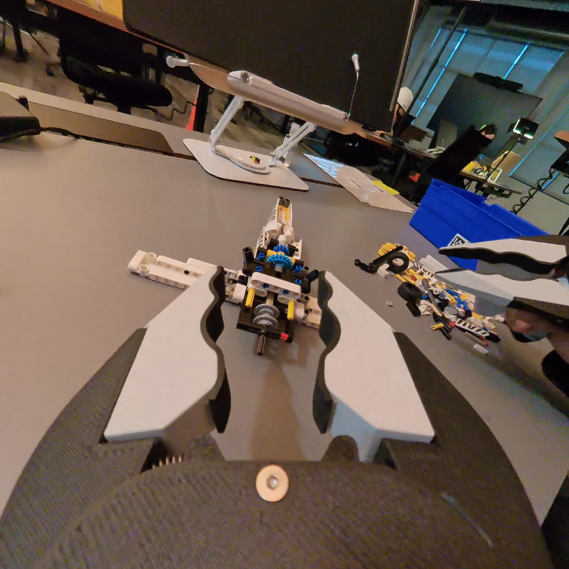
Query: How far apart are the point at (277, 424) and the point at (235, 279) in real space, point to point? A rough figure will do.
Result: 5in
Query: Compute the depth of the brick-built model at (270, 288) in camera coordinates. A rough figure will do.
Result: 7in
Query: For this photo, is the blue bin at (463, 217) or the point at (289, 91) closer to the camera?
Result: the point at (289, 91)
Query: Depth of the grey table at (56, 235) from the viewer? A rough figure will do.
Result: 9in
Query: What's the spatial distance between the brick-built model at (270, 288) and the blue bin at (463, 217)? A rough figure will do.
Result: 21in
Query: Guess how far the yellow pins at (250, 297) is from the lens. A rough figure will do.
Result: 7in
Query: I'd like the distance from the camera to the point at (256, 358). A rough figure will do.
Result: 8in
